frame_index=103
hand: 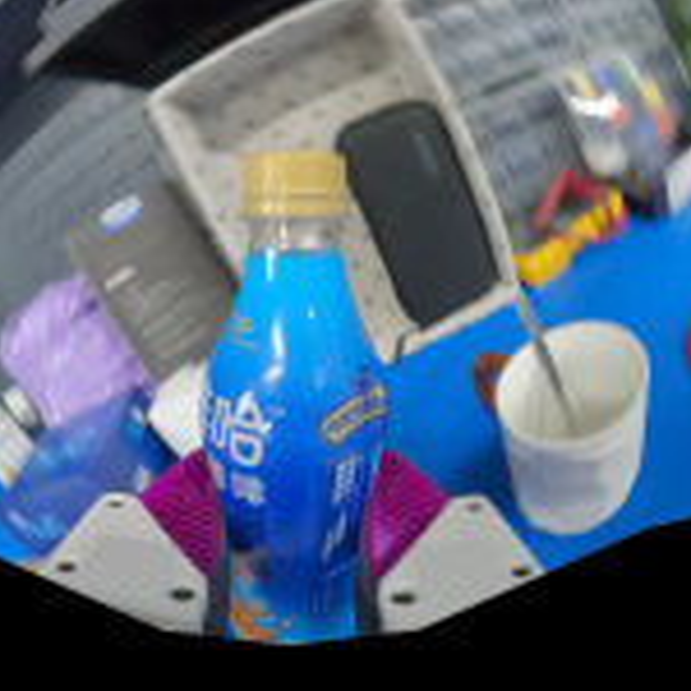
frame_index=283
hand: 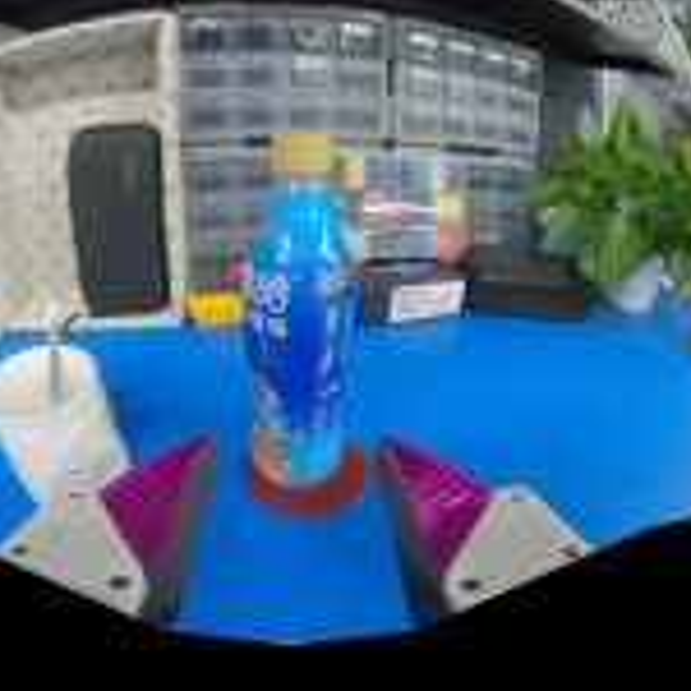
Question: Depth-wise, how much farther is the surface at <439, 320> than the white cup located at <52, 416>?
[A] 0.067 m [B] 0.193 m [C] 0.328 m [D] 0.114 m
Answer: C

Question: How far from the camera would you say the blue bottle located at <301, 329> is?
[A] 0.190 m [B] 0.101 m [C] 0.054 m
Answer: A

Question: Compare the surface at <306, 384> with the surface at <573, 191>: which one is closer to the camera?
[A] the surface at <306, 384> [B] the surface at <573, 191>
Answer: A

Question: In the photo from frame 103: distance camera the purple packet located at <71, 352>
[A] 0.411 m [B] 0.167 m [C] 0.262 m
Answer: A

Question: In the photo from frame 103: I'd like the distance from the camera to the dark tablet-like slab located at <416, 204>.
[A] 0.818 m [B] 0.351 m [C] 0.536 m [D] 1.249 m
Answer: B

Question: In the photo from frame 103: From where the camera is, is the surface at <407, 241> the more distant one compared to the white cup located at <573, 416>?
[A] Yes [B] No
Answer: A

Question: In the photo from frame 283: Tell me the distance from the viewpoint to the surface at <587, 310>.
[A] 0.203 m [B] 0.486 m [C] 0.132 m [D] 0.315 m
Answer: B

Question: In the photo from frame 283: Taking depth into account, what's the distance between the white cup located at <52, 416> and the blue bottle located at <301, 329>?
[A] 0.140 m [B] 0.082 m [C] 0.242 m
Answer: A

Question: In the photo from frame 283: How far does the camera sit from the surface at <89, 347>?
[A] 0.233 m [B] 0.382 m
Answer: B

